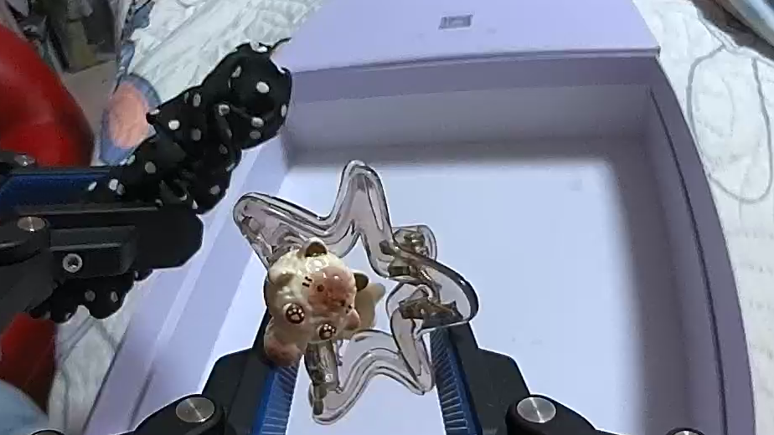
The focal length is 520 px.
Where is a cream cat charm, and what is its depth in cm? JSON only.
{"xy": [317, 296], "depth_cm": 9.0}
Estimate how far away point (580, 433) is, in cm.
7.1
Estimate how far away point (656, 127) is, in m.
0.232
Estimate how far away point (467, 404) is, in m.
0.083
